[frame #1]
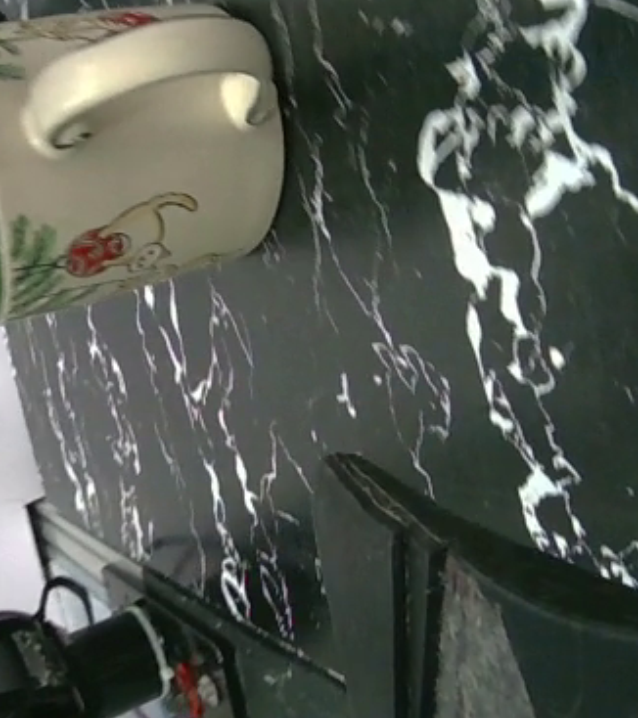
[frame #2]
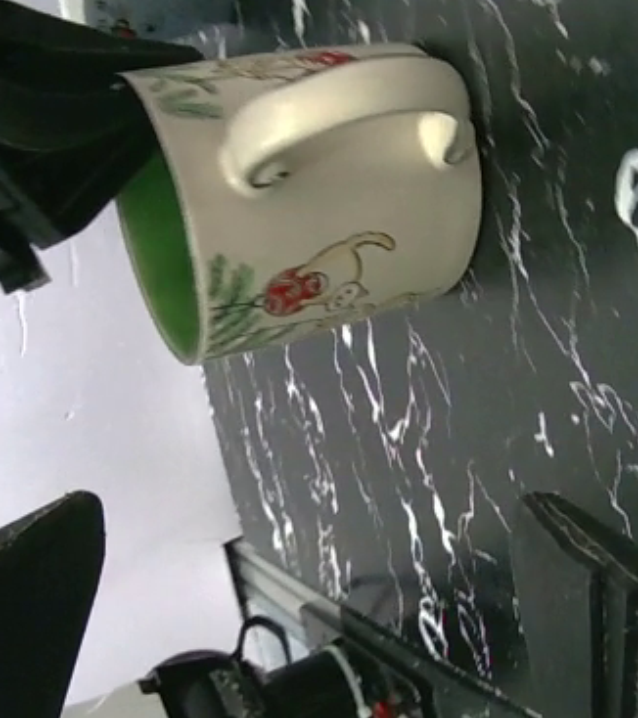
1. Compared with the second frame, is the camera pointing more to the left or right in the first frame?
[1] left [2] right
[2]
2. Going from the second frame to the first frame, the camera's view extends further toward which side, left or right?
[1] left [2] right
[2]
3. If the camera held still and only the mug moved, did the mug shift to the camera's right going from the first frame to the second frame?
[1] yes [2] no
[1]
